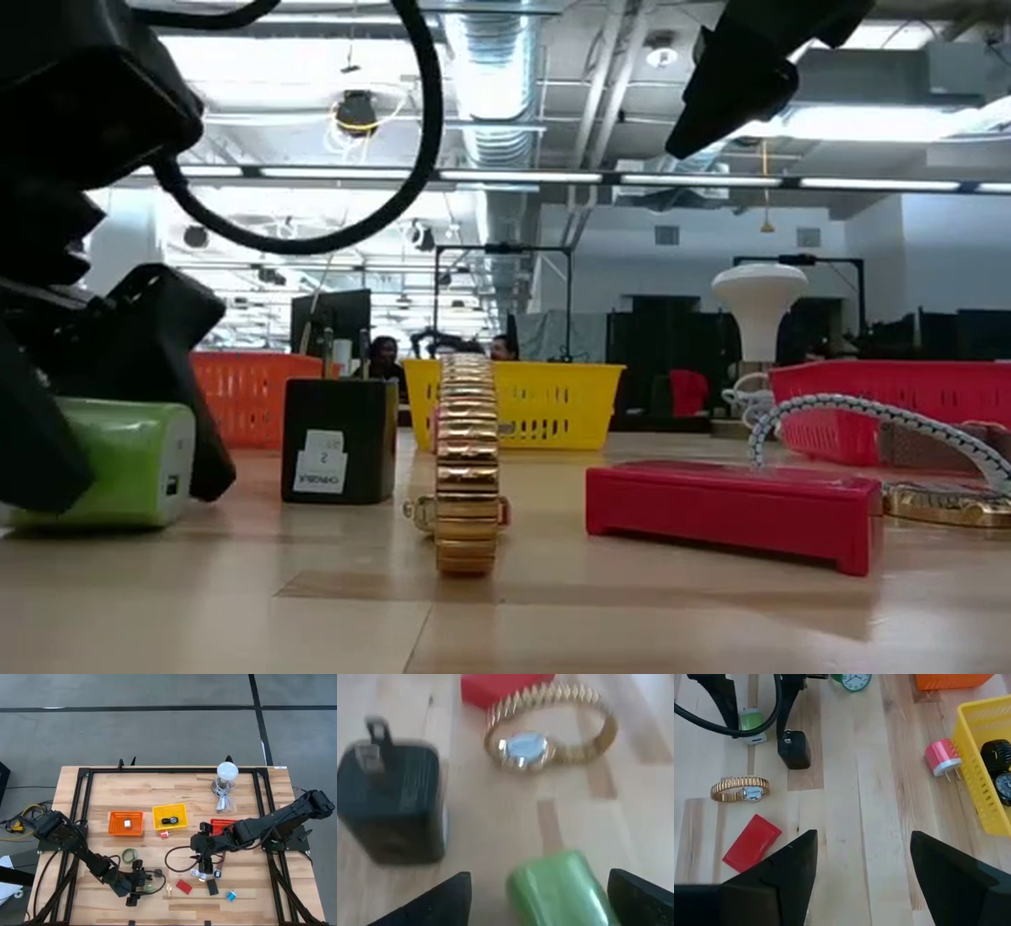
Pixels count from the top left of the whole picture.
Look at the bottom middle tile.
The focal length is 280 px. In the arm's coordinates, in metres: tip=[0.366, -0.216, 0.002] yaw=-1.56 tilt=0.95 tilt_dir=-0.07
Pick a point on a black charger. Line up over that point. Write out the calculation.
Black charger: pixel (393, 801)
Going straight down, the gripper lands at: (543, 884)
Gap right in the image ≈ -0.051 m
Gap up in the image ≈ 0.012 m
Image right, in the arm's axes = (cos(yaw), sin(yaw)) = (cos(-1.56), sin(-1.56)) = (0.011, -1.000)
Image up, in the arm's axes = (-sin(yaw), cos(yaw)) = (1.000, 0.011)
Move = gap right * image right + gap up * image up = -0.051 * (0.011, -1.000) + 0.012 * (1.000, 0.011) = (0.011, 0.051) m
New position = tip + move = (0.366, -0.216) + (0.011, 0.051) = (0.377, -0.165) m
Distance to move = sqrt(0.011^2 + 0.051^2) = 0.052 m
Lined up to begin with (within 0.02 m)? 0.052 >= 0.02, so no
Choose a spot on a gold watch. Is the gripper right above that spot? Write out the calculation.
Gold watch: pixel (547, 734)
Going straight down, the gripper lands at: (543, 884)
Gap right in the image ≈ 0.008 m
Gap up in the image ≈ 0.097 m
Image right, in the arm's axes = (cos(yaw), sin(yaw)) = (cos(-1.56), sin(-1.56)) = (0.011, -1.000)
Image up, in the arm's axes = (-sin(yaw), cos(yaw)) = (1.000, 0.011)
Move = gap right * image right + gap up * image up = 0.008 * (0.011, -1.000) + 0.097 * (1.000, 0.011) = (0.097, -0.007) m
New position = tip + move = (0.366, -0.216) + (0.097, -0.007) = (0.463, -0.223) m
Distance to move = sqrt(0.097^2 + (-0.007)^2) = 0.097 m
Lined up (within 0.02 m)? 0.097 >= 0.02, so no
